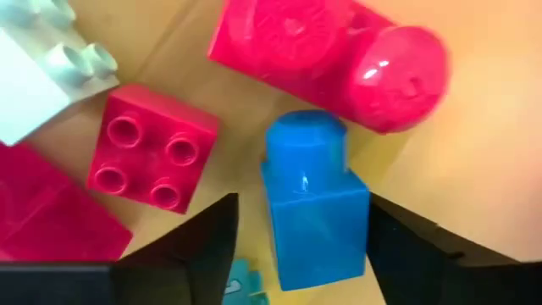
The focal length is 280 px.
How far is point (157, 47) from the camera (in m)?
0.089
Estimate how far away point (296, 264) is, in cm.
8.5
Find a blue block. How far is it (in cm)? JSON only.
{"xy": [313, 207], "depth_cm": 7.9}
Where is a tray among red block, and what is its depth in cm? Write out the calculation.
Pixel: (153, 157)
Edge pixels: (99, 133), (206, 162)
Span in pixels = √((206 - 99)² + (162 - 133)²) = 111 px
Actual span ≈ 3.0 cm
Distance from the camera = focal length · actual span / span in pixels = 280 · 3.0 / 111 = 7.6 cm
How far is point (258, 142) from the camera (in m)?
0.107
